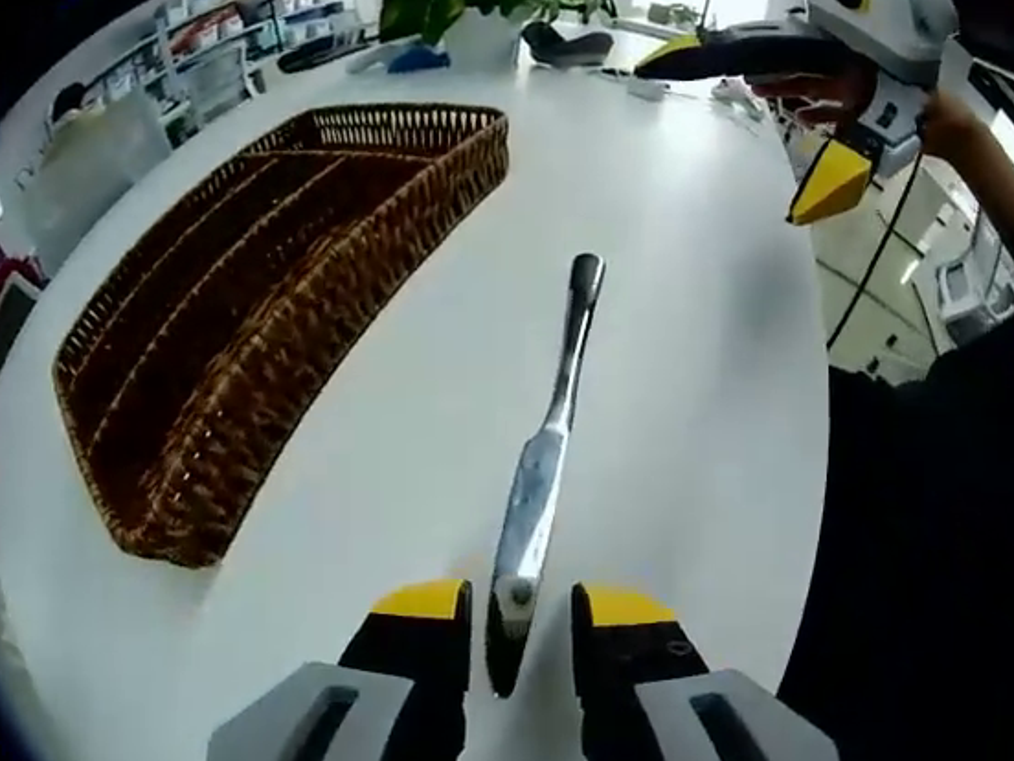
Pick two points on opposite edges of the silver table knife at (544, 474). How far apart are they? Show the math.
True size ~ 1.8 cm
Edge pixels: (516, 468), (561, 478)
Apparent size = sqrt((561 - 516)**2 + (478 - 468)**2) = 46 px
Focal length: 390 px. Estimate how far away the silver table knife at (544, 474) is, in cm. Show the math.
Distance = focal length * true size / apparent size = 390 * 1.8 / 46 = 15.3 cm
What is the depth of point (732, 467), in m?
0.157
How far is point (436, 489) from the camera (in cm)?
14.9
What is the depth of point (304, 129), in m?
0.289
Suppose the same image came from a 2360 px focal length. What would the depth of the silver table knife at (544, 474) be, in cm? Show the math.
Distance = focal length * true size / apparent size = 2360 * 1.8 / 46 = 92.3 cm
